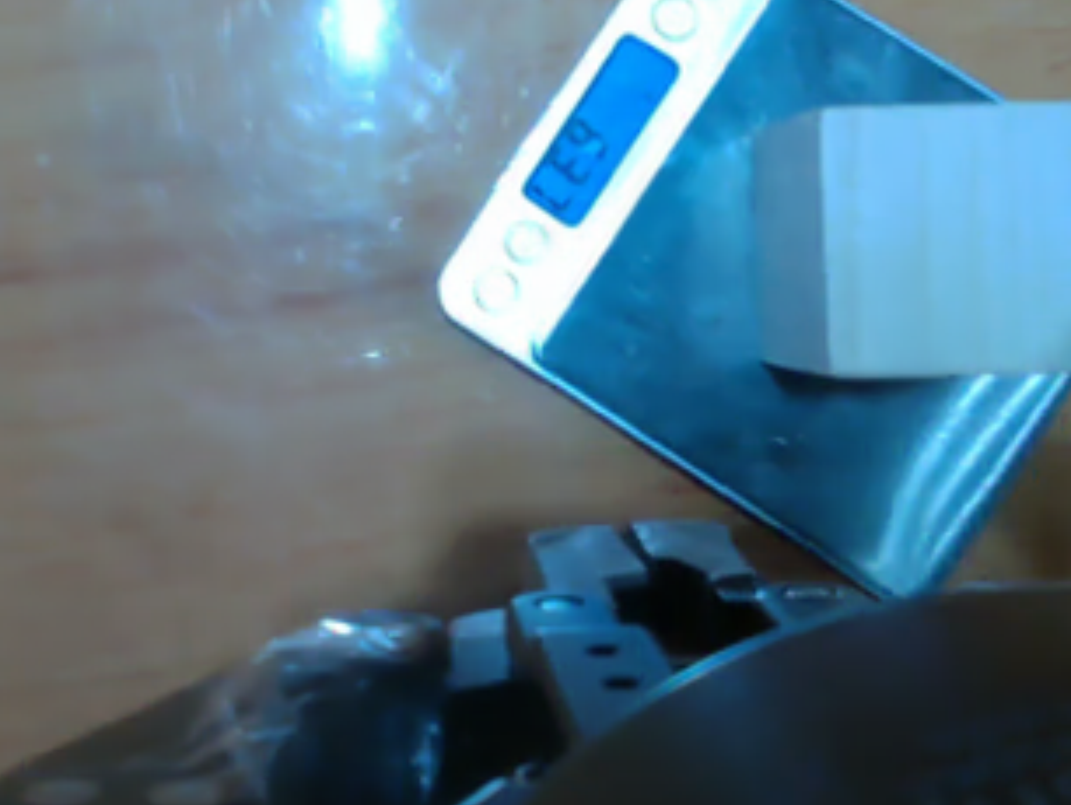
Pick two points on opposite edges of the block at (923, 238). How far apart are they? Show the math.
Real size ≈ 5.0 cm
Edge pixels: (920, 105), (928, 377)
Size in pixels = sqrt((928 - 920)^2 + (377 - 105)^2) = 272 px
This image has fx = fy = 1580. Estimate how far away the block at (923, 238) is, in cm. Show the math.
Depth = focal length * real size / size in pixels = 1580 * 5.0 / 272 = 29.0 cm
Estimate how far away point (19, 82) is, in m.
0.361
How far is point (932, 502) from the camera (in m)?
0.339
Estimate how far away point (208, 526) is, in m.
0.357
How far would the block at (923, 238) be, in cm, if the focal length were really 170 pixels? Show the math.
Depth = focal length * real size / size in pixels = 170 * 5.0 / 272 = 3.1 cm
